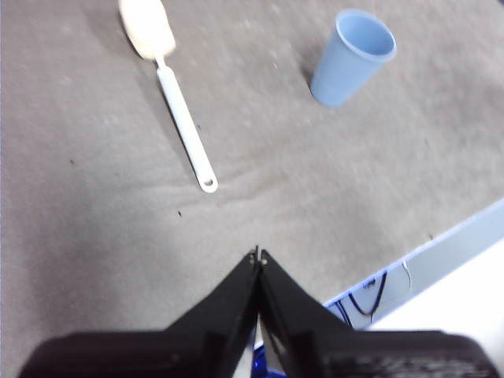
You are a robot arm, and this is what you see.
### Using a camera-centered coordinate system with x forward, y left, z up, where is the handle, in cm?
[40.6, 7.2, 4.6]

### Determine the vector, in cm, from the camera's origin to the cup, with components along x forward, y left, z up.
[48.3, -13.8, 20.7]

